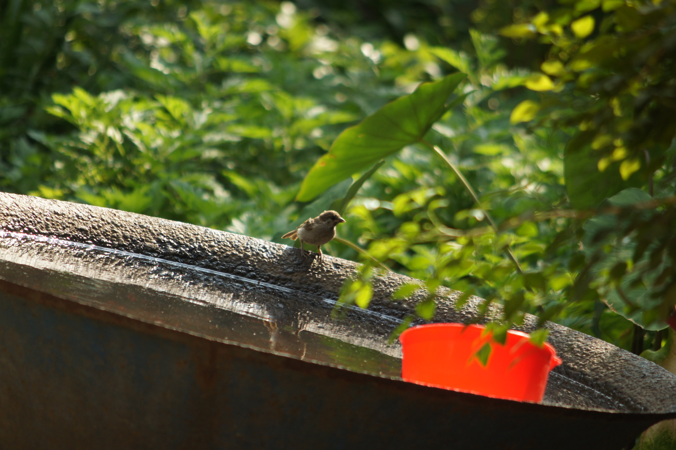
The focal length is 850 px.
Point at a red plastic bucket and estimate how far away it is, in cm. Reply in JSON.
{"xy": [466, 371], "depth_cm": 130.9}
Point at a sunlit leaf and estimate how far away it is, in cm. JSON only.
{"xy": [381, 134], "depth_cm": 159.4}
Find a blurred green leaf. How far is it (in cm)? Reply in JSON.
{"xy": [590, 175], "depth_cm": 149.7}
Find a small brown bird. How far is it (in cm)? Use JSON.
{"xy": [316, 231], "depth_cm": 160.6}
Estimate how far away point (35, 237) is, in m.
1.580
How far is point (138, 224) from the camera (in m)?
1.615
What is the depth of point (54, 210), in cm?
158.8
